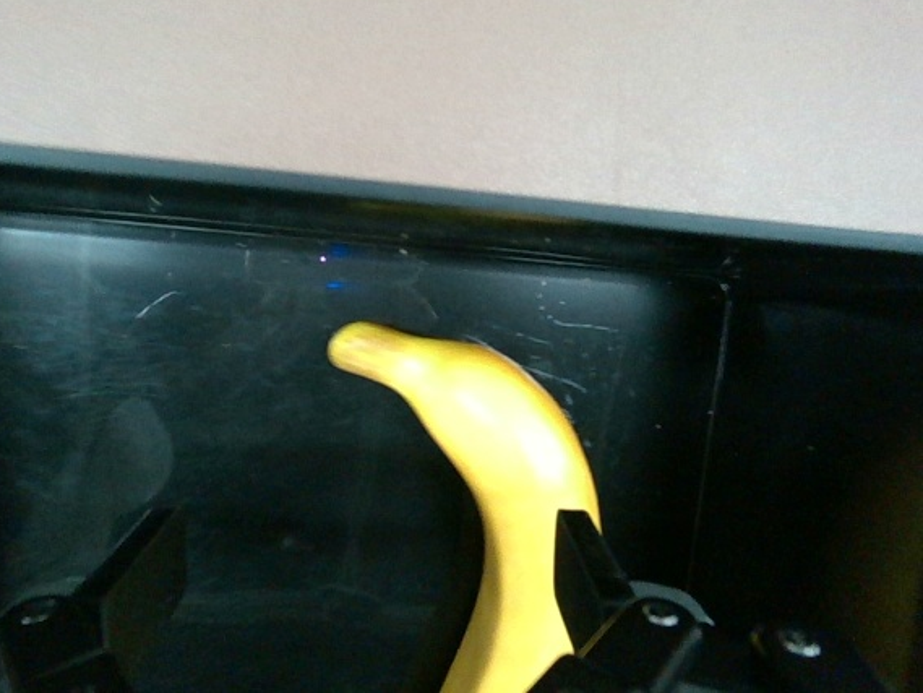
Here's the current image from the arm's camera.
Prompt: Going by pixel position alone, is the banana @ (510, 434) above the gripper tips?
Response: Yes.

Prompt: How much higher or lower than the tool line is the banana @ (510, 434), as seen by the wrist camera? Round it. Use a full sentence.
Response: In the gripper's frame, the banana @ (510, 434) sits relative to its pointing line, up or down, at 0.02 m up.

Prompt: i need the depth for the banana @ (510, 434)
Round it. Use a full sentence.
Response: Seen from the camera, the banana @ (510, 434) lies at a depth of 0.20 m.

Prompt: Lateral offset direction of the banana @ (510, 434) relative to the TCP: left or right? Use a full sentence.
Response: To grasp the banana @ (510, 434), the jaws have to slide right.

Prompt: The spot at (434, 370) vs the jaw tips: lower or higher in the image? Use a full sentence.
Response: The spot at (434, 370) is higher in the image.

